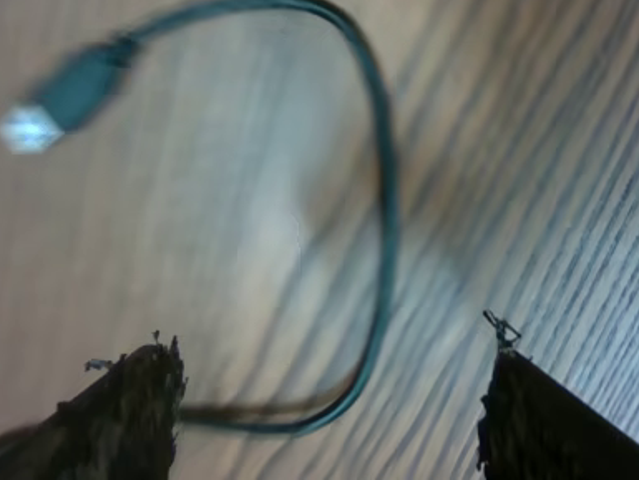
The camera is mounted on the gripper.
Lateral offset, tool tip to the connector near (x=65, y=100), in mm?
Left 85 millimeters
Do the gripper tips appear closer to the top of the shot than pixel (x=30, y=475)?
Yes
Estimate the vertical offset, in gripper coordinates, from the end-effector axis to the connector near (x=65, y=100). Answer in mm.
Up 24 millimeters
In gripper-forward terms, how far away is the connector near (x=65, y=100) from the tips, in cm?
8.9 centimeters
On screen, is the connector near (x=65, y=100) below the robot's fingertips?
No
